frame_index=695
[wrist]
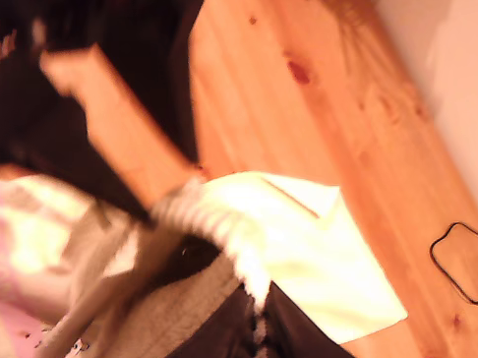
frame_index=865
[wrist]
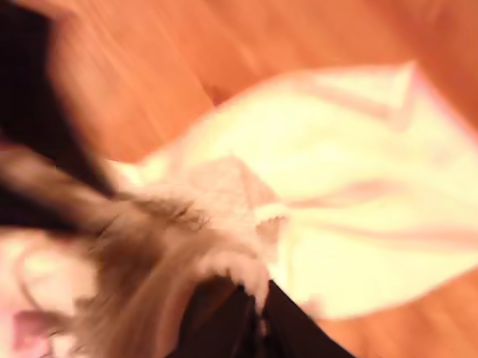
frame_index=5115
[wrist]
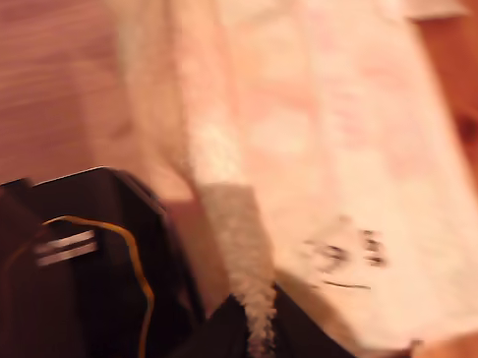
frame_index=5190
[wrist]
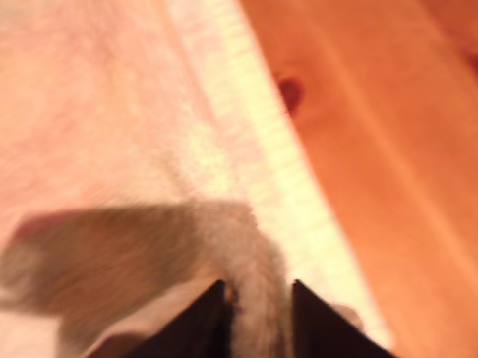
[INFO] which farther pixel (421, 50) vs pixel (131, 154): pixel (421, 50)
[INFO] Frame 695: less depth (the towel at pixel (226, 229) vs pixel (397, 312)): the towel at pixel (226, 229)
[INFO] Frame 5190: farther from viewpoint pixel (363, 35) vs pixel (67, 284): pixel (363, 35)
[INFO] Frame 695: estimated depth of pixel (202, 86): 52.9 cm
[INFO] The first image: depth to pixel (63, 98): 13.5 cm
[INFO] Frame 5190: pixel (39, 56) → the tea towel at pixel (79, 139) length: 3.8 cm
